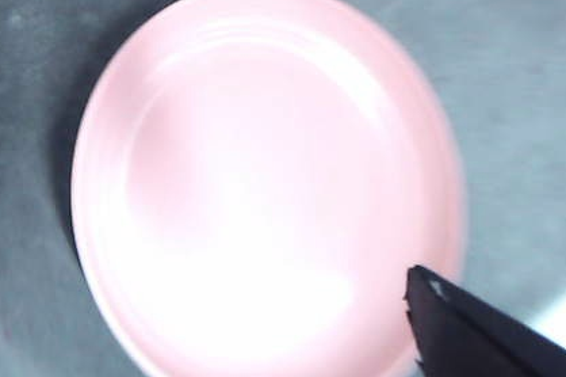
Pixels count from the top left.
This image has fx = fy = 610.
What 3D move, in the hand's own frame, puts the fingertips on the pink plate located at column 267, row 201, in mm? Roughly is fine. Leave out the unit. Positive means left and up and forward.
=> (-35, -66, 174)
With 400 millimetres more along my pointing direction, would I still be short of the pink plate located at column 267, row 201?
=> nope
